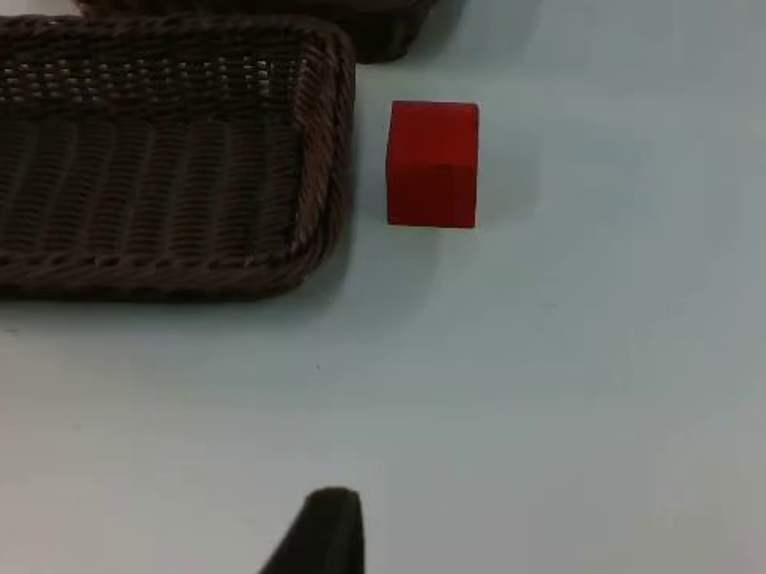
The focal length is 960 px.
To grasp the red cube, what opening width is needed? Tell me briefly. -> 4.6 centimetres, roughly.
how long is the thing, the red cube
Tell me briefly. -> I'd say 6.6 centimetres.
